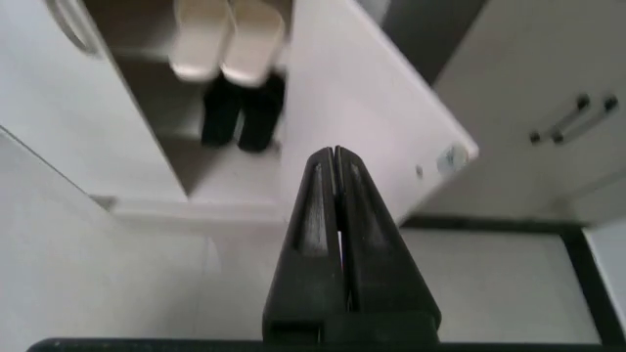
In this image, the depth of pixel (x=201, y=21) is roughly 516 mm.
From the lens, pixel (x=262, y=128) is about 699 mm away.
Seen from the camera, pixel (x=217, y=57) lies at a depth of 498 mm.
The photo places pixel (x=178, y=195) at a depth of 862 mm.
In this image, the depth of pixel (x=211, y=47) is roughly 499 mm.
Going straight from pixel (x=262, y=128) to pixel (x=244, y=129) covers 41 mm.
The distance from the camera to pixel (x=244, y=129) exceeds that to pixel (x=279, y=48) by 179 mm.
